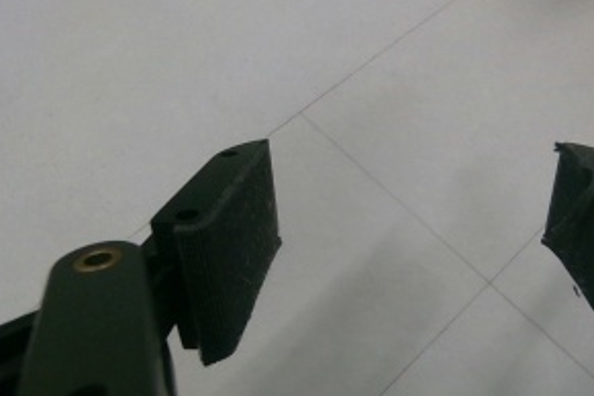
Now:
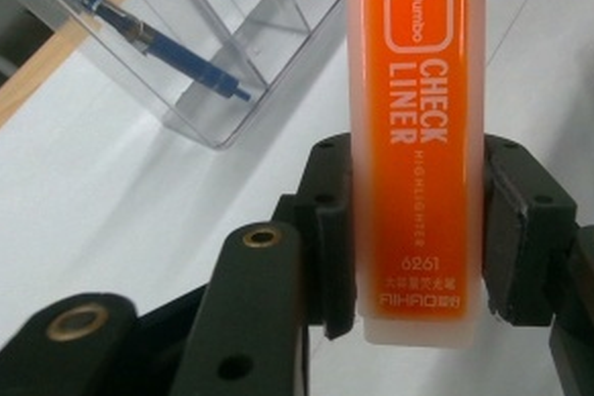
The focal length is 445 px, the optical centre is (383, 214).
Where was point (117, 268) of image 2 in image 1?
out of view
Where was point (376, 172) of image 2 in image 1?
moved
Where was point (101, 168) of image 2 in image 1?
out of view
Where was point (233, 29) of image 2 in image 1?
out of view
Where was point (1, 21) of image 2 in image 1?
out of view
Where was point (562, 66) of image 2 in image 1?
out of view
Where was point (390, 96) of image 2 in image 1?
out of view
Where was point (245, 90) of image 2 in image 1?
out of view
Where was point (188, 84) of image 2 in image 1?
out of view
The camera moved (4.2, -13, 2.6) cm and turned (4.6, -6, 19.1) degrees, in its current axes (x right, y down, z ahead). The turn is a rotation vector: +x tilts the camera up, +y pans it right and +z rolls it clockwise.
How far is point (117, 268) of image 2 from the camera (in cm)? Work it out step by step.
In image 1: out of view, so can't triangulate
Depth by eye: about 21.4 cm
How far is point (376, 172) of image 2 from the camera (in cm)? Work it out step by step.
In image 1: it moved, so can't triangulate
Depth by eye: about 8.2 cm
